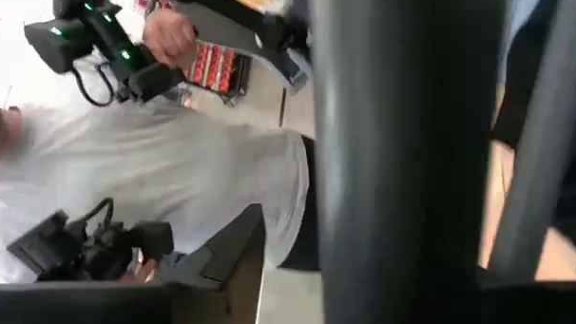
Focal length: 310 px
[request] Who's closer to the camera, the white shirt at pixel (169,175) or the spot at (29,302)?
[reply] The spot at (29,302)
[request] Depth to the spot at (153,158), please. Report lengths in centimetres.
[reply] 55.4 cm
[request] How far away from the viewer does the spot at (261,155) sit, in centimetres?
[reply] 67.3 cm
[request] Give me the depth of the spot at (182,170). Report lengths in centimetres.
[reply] 57.0 cm
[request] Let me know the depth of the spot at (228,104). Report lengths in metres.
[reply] 4.020 m
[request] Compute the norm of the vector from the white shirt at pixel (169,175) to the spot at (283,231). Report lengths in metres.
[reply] 0.268 m
